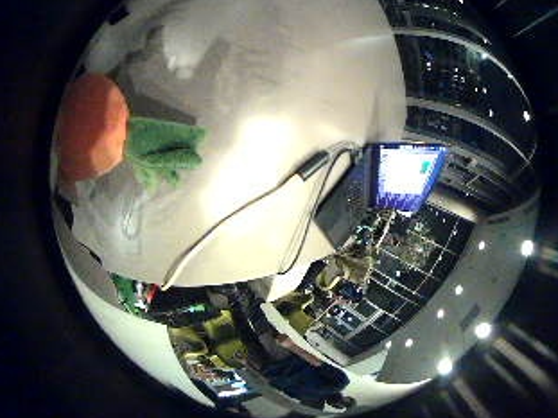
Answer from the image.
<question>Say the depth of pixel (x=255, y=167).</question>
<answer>Approx. 6in</answer>
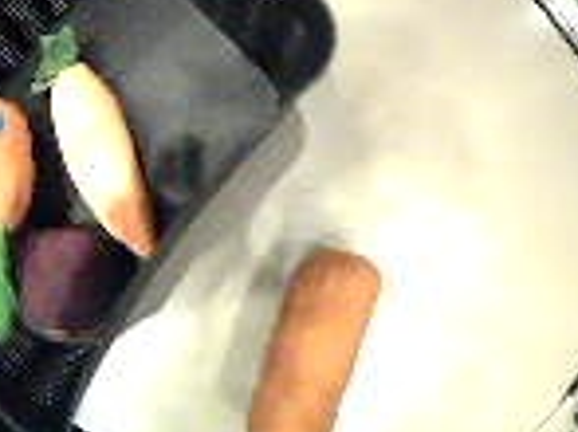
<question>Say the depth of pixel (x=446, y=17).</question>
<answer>Approx. 13in</answer>
